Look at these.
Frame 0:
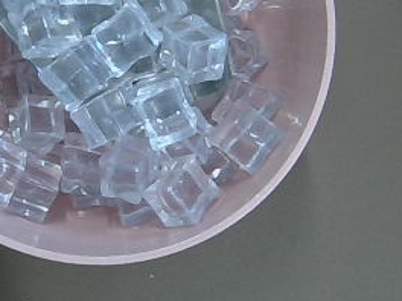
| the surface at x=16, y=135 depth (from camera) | 32.9cm |
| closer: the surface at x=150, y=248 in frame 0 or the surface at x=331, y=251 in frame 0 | the surface at x=150, y=248 in frame 0 |
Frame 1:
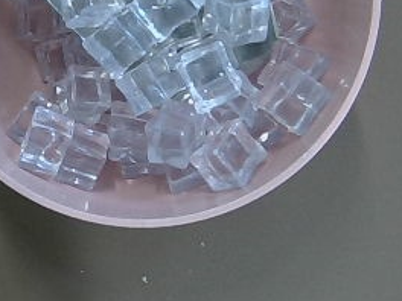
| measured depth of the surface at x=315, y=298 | 39.5cm |
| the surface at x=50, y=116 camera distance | 32.9cm |
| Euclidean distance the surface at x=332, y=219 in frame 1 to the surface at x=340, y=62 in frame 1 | 10.5cm |
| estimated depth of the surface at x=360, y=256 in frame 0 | 40.5cm |
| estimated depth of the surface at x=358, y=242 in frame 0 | 40.6cm |
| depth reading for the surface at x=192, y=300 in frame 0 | 38.9cm |
